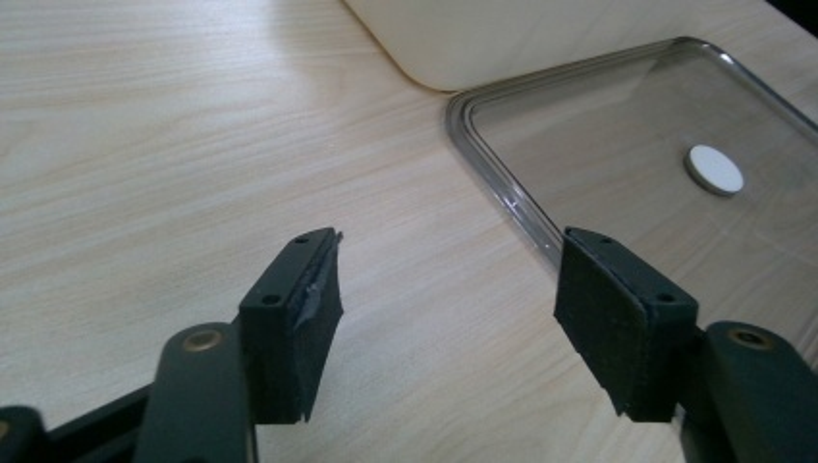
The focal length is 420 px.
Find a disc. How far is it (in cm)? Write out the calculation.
Pixel: (716, 172)
Edge pixels: (691, 148), (736, 193)
Span in pixels = √((736 − 691)² + (193 − 148)²) = 64 px
Real span ≈ 3.6 cm
Distance from the camera = focal length × real span / span in pixels = 420 × 3.6 / 64 = 23.6 cm
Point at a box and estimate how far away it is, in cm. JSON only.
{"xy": [502, 39], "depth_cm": 20.1}
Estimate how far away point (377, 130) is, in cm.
19.5
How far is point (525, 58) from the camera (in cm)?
22.9
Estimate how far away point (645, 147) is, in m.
0.251
